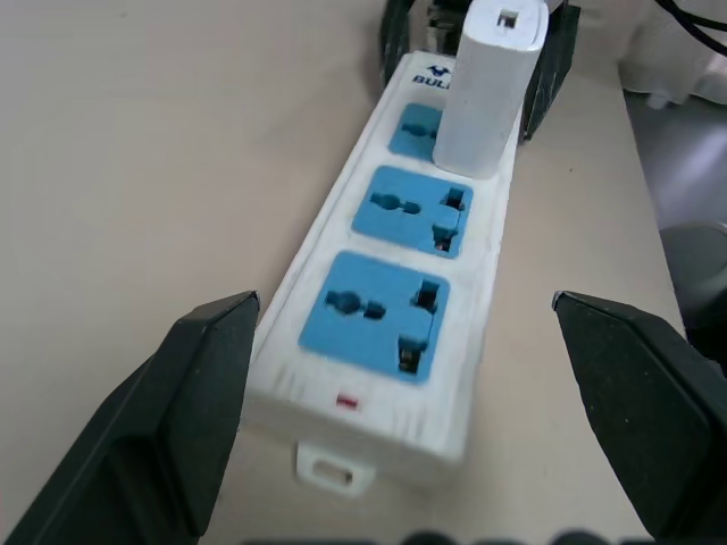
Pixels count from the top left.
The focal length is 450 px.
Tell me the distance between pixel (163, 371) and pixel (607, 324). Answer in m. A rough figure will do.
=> around 0.08 metres
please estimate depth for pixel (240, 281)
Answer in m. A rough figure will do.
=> around 0.16 metres
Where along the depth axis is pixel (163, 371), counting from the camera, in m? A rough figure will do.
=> around 0.07 metres
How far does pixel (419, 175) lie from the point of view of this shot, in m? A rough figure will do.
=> around 0.16 metres
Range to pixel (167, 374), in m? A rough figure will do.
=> around 0.07 metres
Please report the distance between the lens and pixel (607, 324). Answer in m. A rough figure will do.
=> around 0.08 metres
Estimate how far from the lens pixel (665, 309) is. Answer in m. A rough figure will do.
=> around 0.17 metres
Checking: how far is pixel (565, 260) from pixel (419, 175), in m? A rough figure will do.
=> around 0.07 metres
